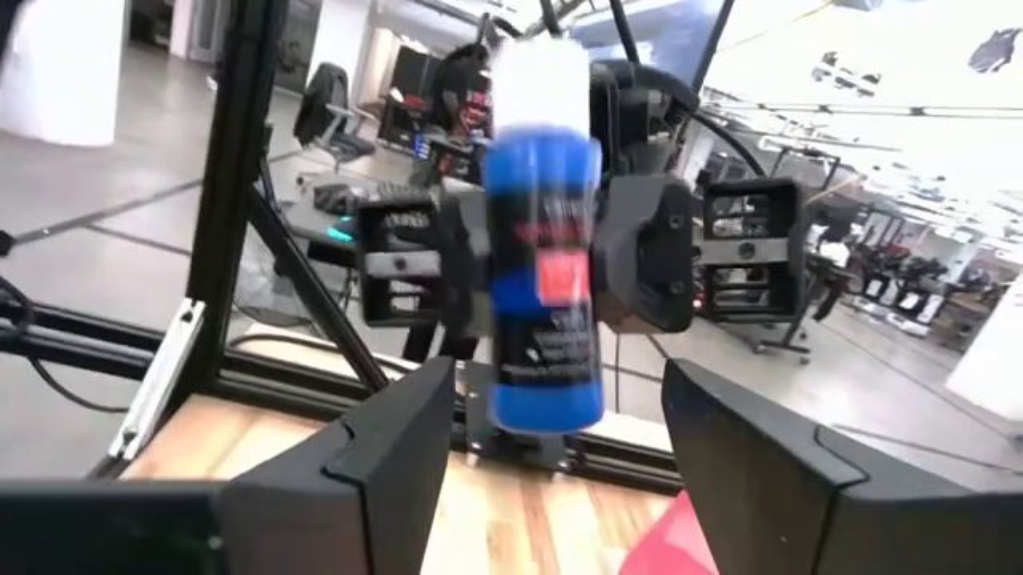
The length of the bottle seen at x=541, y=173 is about 10.0 cm.
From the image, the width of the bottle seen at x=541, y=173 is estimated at 2.5 cm.
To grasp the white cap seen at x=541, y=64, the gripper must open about 2.6 cm.
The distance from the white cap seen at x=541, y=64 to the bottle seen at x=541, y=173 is 2.8 cm.
